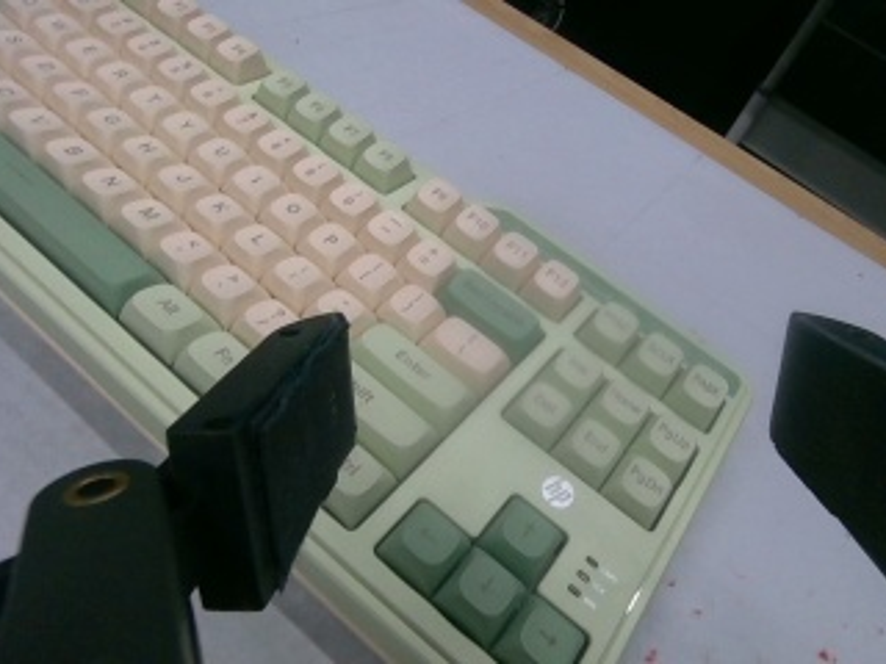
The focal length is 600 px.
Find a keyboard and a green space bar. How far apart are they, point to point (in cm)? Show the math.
Keyboard: pixel (178, 203), depth ~ 20.1 cm
Green space bar: pixel (6, 178), depth ~ 18.4 cm
Gap in the image plane ~ 4.4 cm
Depth gap = 20.1 - 18.4 = 1.7 cm
Straight-line distance = sqrt(gap in the image plane**2 + depth gap**2) = sqrt(4.4**2 + 1.7**2) = 4.7 cm
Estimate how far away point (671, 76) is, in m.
1.657
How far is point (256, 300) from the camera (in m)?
0.185
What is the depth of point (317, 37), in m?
0.361
